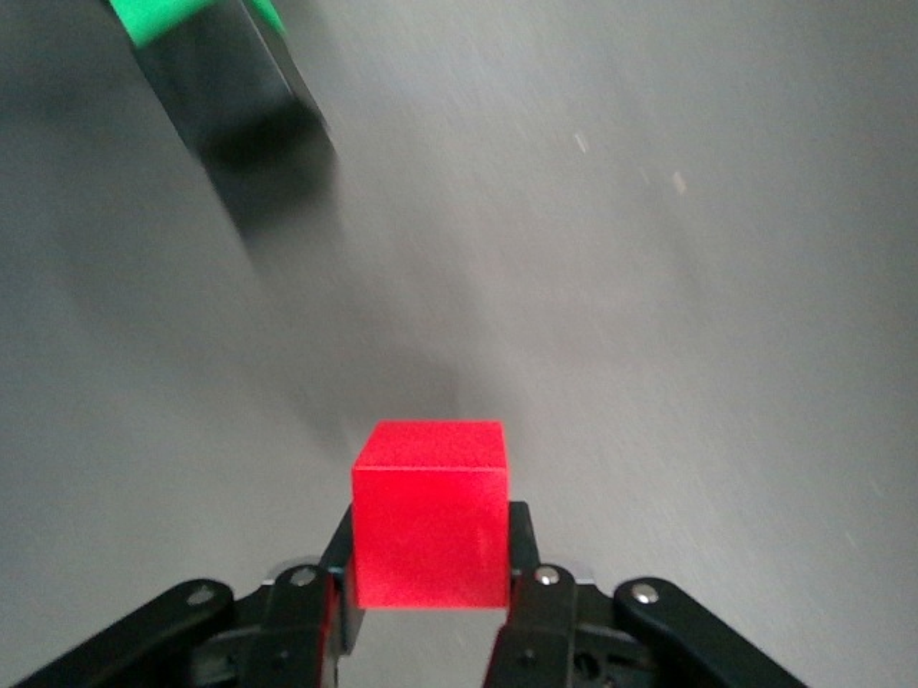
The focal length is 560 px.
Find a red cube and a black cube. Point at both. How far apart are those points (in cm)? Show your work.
Red cube: at (429, 515), depth ≈ 12.5 cm
Black cube: at (237, 102), depth ≈ 14.2 cm
Difference in the image plane ≈ 11.3 cm
Depth difference = 14.2 - 12.5 = 1.7 cm
Straight-line distance = √(difference in the image plane² + depth difference²) = √(11.3² + 1.7²) = 11.4 cm
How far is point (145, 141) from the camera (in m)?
0.199
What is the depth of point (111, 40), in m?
0.197
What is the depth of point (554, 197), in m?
0.197
